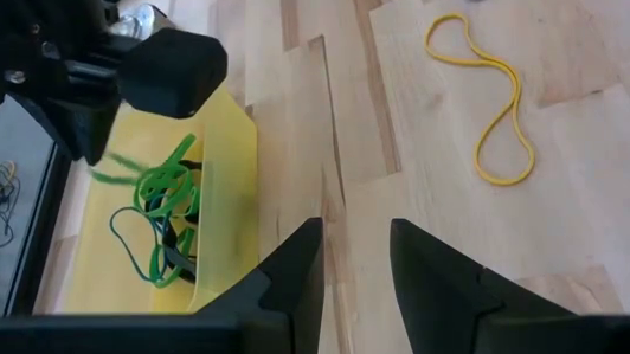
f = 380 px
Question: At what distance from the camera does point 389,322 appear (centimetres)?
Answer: 22.1cm.

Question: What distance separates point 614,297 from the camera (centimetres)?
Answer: 17.5cm.

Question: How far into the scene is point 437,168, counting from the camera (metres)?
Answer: 0.241m.

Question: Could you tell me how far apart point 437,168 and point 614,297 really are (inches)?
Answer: 4.3in.

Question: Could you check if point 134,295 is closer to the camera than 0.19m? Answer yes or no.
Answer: No.

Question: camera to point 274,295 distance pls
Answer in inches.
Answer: 2.5in.

